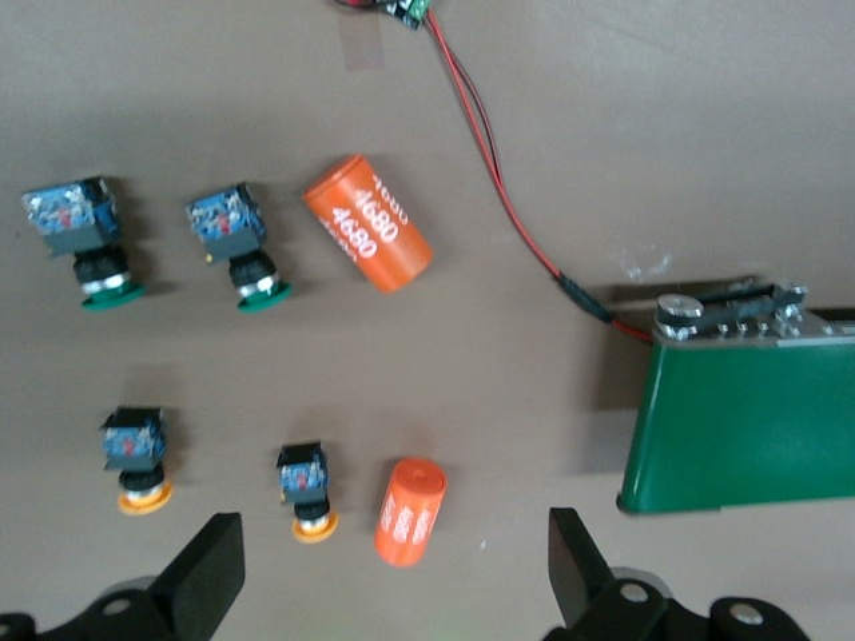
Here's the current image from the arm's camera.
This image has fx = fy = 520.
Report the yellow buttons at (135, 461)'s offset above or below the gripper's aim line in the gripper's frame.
5.8 cm down.
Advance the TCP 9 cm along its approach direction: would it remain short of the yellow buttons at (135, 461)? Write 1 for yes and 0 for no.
1
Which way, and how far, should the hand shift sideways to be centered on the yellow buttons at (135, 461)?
21.2 cm left.
